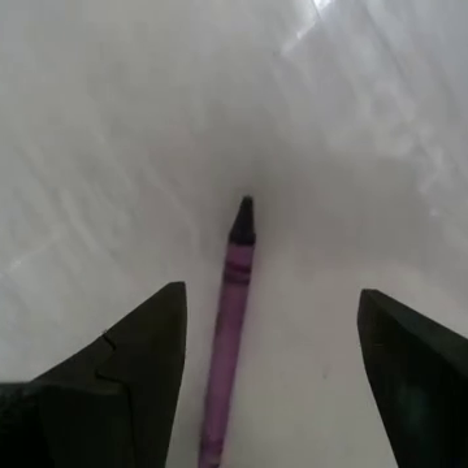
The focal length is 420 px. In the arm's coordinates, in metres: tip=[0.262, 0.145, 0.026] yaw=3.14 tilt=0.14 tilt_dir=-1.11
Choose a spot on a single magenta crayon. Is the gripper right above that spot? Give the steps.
Single magenta crayon: at (229, 312)
Going straight down, the gripper lands at: (276, 284)
Error right in the picture ≈ -0.014 m
Error up in the picture ≈ -0.009 m
Picture right, in the arm's axes = (cos(yaw), sin(yaw)) = (cos(3.14), sin(3.14)) = (-1.000, 0.002)
Picture up, in the arm's axes = (-sin(yaw), cos(yaw)) = (-0.002, -1.000)
Move = error right * picture right + error up * picture up = -0.014 * (-1.000, 0.002) + (-0.009) * (-0.002, -1.000) = (0.014, 0.009) m
New position = tip + move = (0.262, 0.145) + (0.014, 0.009) = (0.276, 0.154) m
Distance to move = sqrt(0.014^2 + 0.009^2) = 0.017 m
Lined up (within 0.02 m)? 0.017 < 0.02, so yes
